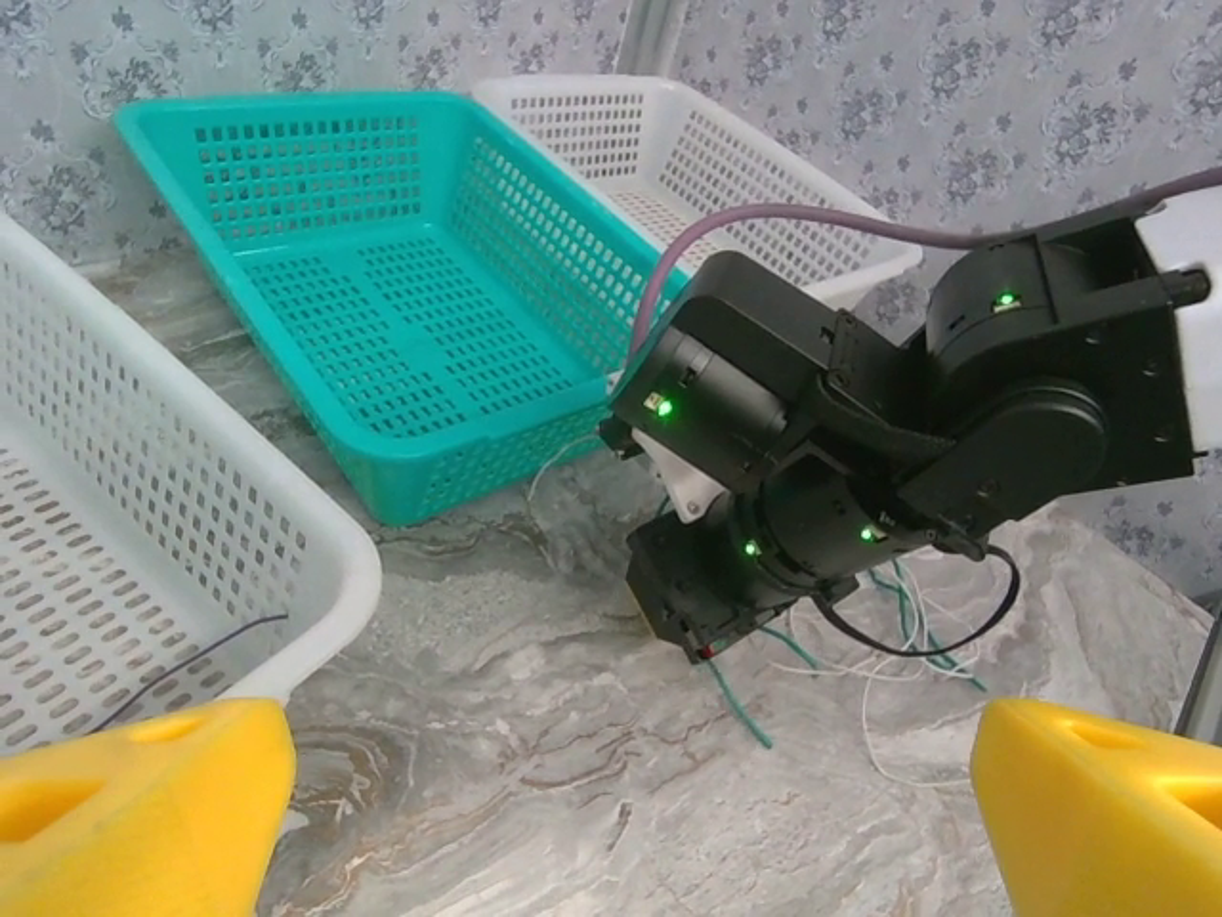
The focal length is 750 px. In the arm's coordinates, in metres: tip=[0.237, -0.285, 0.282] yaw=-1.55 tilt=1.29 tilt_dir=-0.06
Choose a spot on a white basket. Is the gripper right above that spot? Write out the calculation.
White basket: pixel (159, 530)
Where the gripper would land: below the image
Offset right in the image ≈ -0.172 m
Offset up in the image ≈ 0.194 m
Image right, in the arm's axes = (cos(yaw), sin(yaw)) = (cos(-1.55), sin(-1.55)) = (0.021, -1.000)
Image up, in the arm's axes = (-sin(yaw), cos(yaw)) = (1.000, 0.021)
Move = offset right × image right + offset up × image up = -0.172 × (0.021, -1.000) + 0.194 × (1.000, 0.021) = (0.190, 0.176) m
New position = tip + move = (0.237, -0.285) + (0.190, 0.176) = (0.427, -0.109) m
Length of the move = √(0.190² + 0.176²) = 0.259 m
Lined up (within 0.02 m)? 0.259 ≥ 0.02, so no
